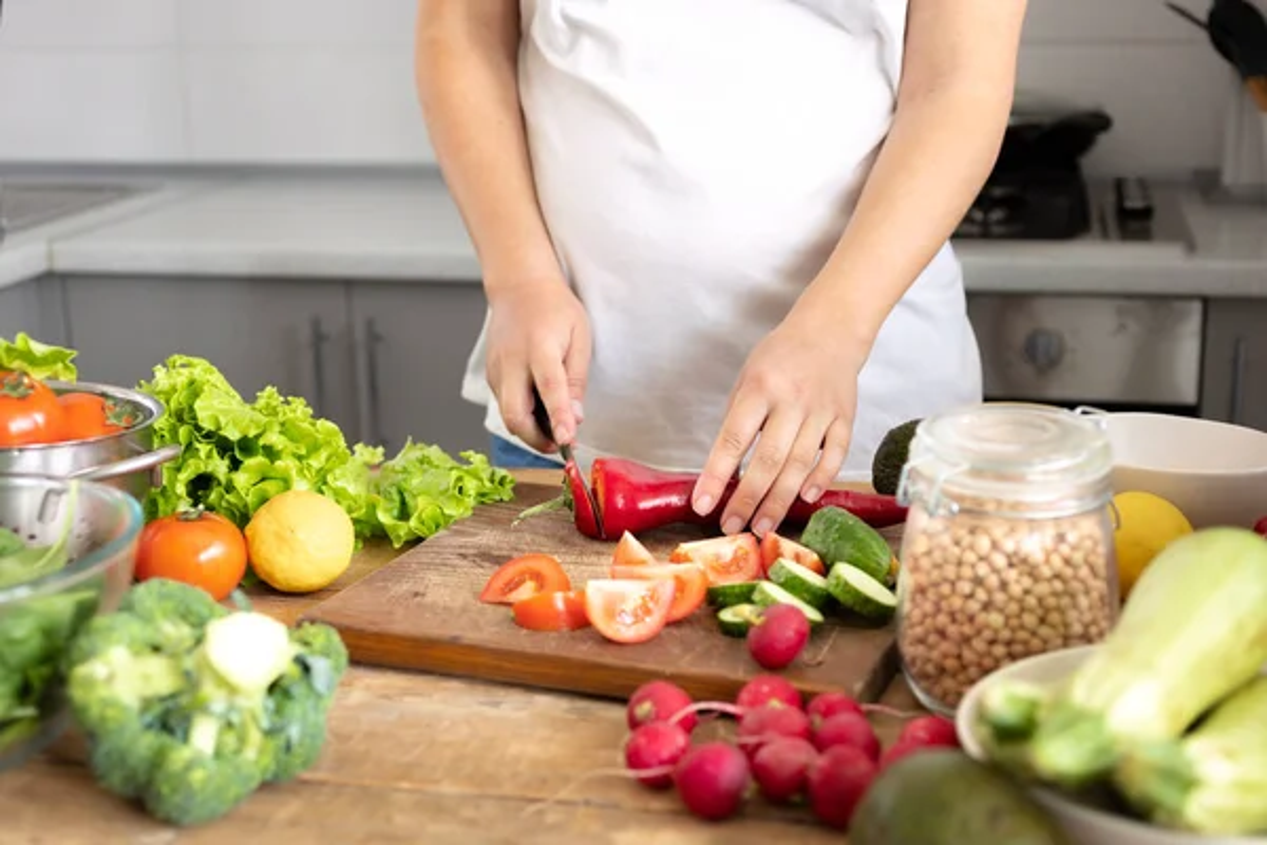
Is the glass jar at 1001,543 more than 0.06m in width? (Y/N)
Y
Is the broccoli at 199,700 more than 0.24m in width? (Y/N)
N
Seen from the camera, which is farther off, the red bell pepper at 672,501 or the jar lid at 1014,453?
red bell pepper
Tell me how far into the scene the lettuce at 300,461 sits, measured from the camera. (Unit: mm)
1554
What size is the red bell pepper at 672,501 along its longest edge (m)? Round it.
0.22
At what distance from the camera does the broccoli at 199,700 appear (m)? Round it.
1.21
